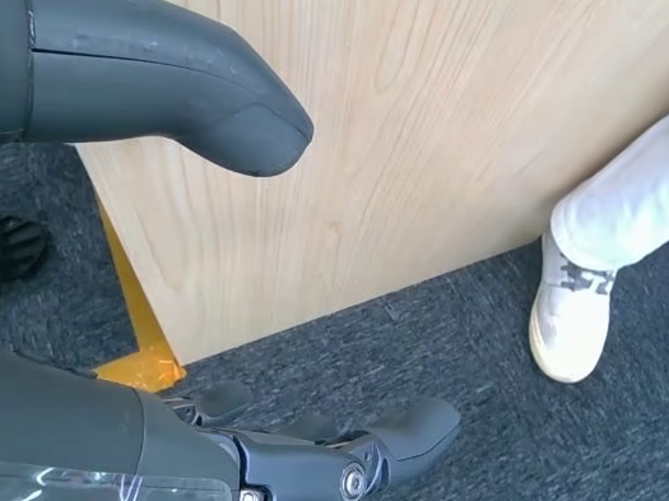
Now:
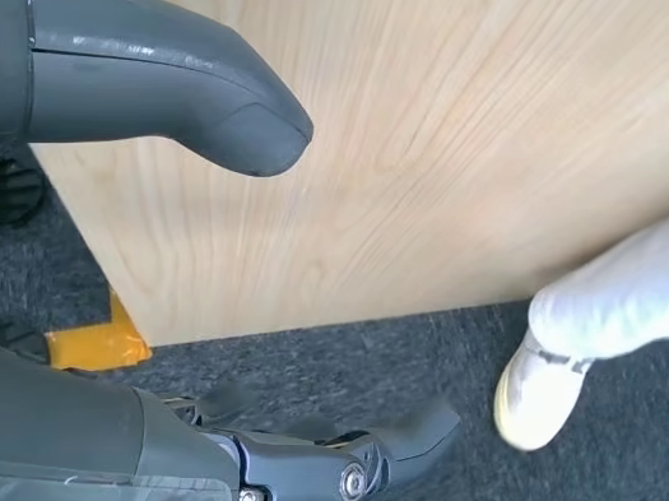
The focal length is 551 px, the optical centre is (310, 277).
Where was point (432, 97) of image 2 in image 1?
out of view
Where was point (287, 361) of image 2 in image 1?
[320, 349]
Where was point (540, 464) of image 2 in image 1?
[591, 394]
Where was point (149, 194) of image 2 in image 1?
[170, 157]
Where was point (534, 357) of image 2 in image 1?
[557, 289]
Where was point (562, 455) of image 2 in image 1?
[609, 381]
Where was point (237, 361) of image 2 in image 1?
[271, 360]
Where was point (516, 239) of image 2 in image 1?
[515, 161]
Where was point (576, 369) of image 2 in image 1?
[600, 290]
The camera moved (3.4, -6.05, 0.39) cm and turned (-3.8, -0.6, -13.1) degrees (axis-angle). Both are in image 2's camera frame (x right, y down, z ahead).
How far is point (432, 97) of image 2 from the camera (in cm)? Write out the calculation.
Same point in image 1: out of view, so can't triangulate
Depth by eye ≈ 26.7 cm
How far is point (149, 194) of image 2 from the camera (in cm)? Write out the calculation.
Same point in image 1: (170, 157)
Lens distortion: small
Corrected for the turn = (170, 157) rotated by (3.8, 0.6, 13.1) degrees = (209, 90)
Shift in y = 90 - 194 = -104 px
Pixels from centre = 90 - 277 = -187 px
Depth = (focal length × move down - pixels from centre × move ahead) / shift = (551 × (-6.05) - (-187) × 0.39) / (-104) = (-3333.55 - (-72.93)) / (-104) = -3260.62 / (-104) = 31.4 cm
